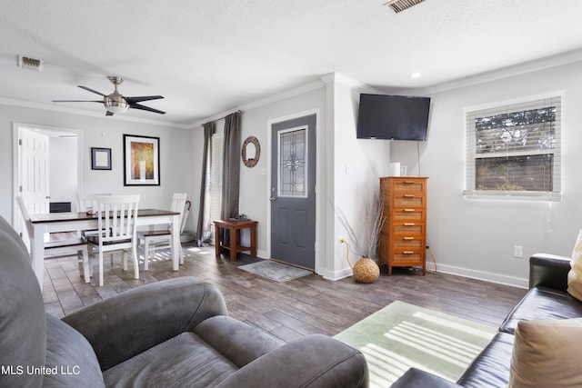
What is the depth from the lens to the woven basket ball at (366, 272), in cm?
339.8
